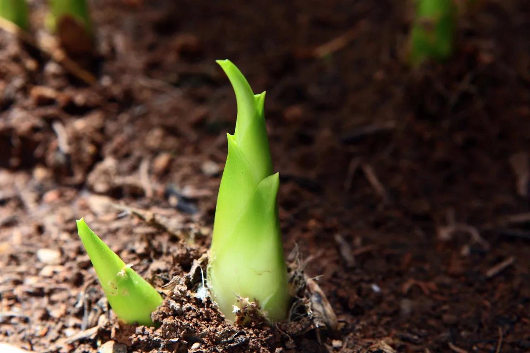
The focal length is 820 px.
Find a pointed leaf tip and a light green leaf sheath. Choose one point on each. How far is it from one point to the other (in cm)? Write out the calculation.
Pointed leaf tip: pixel (119, 281), depth ≈ 29.5 cm
Light green leaf sheath: pixel (248, 214), depth ≈ 29.3 cm
Difference across the image ≈ 5.2 cm
Depth difference = 29.5 − 29.3 = 0.2 cm
Straight-line distance = √(difference across the image² + depth difference²) = √(5.2² + 0.2²) = 5.2 cm
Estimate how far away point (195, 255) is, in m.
0.325
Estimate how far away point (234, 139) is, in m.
0.292
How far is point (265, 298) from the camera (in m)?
0.309
